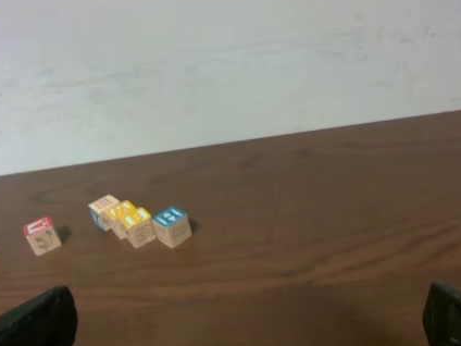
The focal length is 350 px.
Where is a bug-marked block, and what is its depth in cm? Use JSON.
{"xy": [172, 223], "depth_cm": 38.1}
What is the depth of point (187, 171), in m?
0.549
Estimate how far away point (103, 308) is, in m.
0.328
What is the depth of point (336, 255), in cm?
34.8
